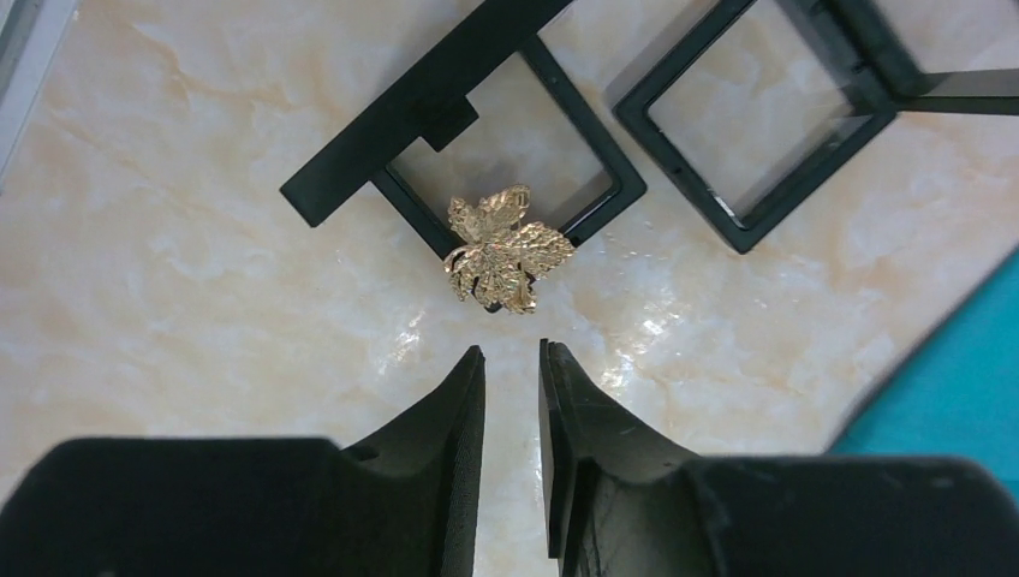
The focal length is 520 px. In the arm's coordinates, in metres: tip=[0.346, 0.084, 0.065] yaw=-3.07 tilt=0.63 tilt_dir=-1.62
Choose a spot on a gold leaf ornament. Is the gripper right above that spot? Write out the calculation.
Gold leaf ornament: pixel (511, 253)
Spot straight below the gripper: (507, 309)
Error right in the image ≈ 0.001 m
Error up in the image ≈ 0.025 m
Image right, in the arm's axes = (cos(yaw), sin(yaw)) = (cos(-3.07), sin(-3.07)) = (-0.997, -0.072)
Image up, in the arm's axes = (-sin(yaw), cos(yaw)) = (0.072, -0.997)
Move = error right * image right + error up * image up = 0.001 * (-0.997, -0.072) + 0.025 * (0.072, -0.997) = (0.001, -0.025) m
Target = tip + move = (0.346, 0.084) + (0.001, -0.025) = (0.347, 0.059) m
Length of the move = sqrt(0.001^2 + (-0.025)^2) = 0.025 m
Lined up (within 0.02 m)? 0.025 >= 0.02, so no
